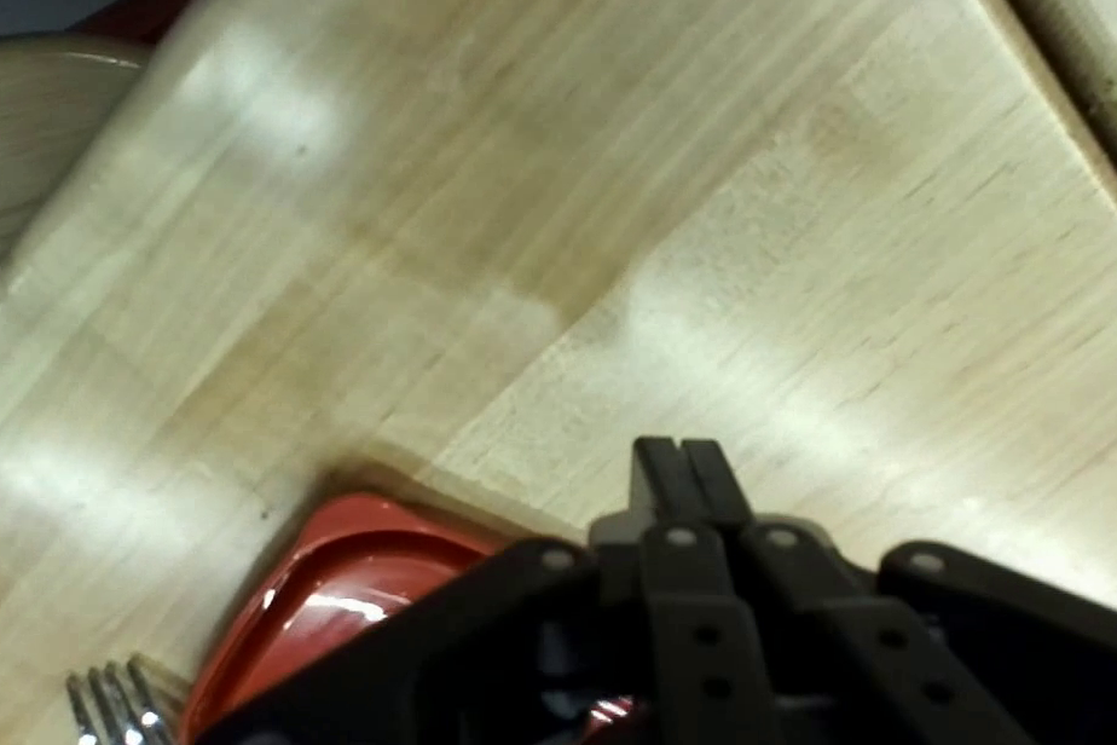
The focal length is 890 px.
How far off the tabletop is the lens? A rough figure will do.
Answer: 7 inches
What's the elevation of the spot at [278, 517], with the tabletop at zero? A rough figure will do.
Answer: 0 inches
